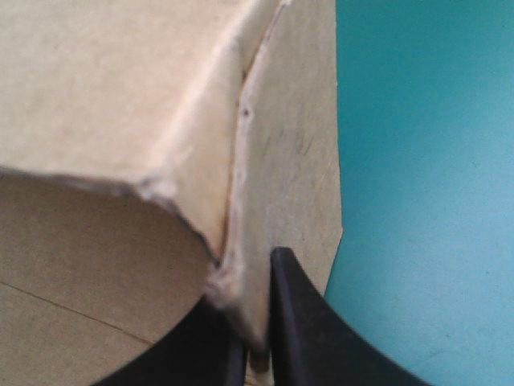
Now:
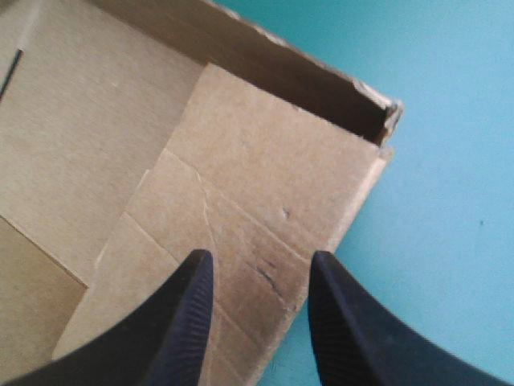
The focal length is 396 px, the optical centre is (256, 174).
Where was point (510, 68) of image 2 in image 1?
out of view
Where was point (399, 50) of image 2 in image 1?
out of view
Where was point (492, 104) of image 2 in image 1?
out of view
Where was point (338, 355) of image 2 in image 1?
on the gripper
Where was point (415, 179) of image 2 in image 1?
out of view
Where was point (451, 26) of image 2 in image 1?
out of view
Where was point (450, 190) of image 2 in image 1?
out of view
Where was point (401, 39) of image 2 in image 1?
out of view
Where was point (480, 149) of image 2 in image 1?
out of view
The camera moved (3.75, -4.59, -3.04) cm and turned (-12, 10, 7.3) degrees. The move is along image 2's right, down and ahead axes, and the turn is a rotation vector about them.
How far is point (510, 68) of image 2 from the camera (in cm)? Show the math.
Match in image 1: out of view, so can't triangulate
Estimated depth ≈ 25.2 cm
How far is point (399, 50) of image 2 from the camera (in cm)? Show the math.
Match in image 1: out of view, so can't triangulate
Estimated depth ≈ 26.9 cm
